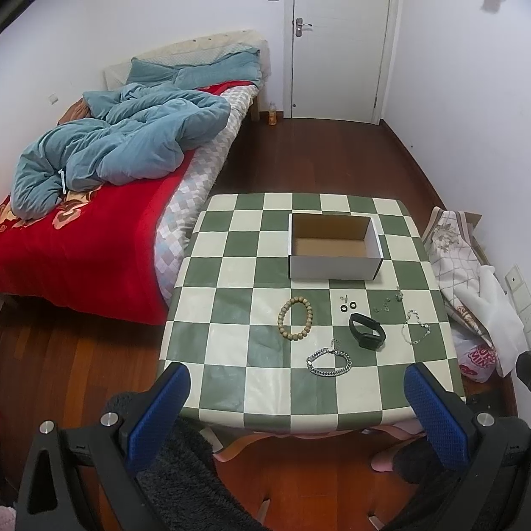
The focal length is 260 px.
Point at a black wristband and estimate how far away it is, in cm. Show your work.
Pixel: (366, 332)
Opposite edges: (360, 347), (371, 317)
Size in pixels = √((371 - 360)² + (347 - 317)²) = 32 px
Real size ≈ 5.8 cm
Depth = focal length × real size / size in pixels = 260 × 5.8 / 32 = 47.1 cm
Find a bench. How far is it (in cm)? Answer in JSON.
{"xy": [251, 393], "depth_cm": 39.6}
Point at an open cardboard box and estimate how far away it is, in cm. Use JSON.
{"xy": [334, 264], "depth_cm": 49.0}
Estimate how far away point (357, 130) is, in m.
2.004
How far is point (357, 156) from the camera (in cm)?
170.7
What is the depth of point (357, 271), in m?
0.506
